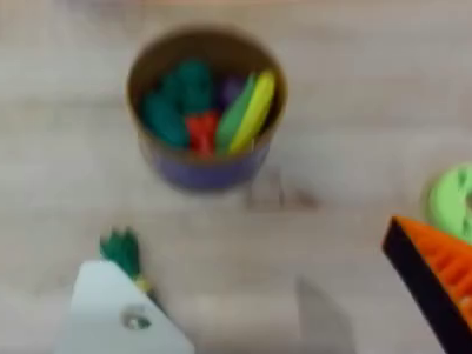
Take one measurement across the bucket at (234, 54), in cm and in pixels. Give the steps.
Physical size ~ 15.0 cm
Opposite edges: (207, 26), (207, 189)
Apparent size = 189 - 26 = 163 px
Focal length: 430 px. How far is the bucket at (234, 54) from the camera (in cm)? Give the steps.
Depth = focal length * physical size / apparent size = 430 * 15.0 / 163 = 39.6 cm
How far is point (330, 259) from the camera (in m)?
0.41
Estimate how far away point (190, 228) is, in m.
0.42
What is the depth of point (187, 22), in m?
0.53
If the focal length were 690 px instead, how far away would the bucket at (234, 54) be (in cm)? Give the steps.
Depth = focal length * physical size / apparent size = 690 * 15.0 / 163 = 63.5 cm
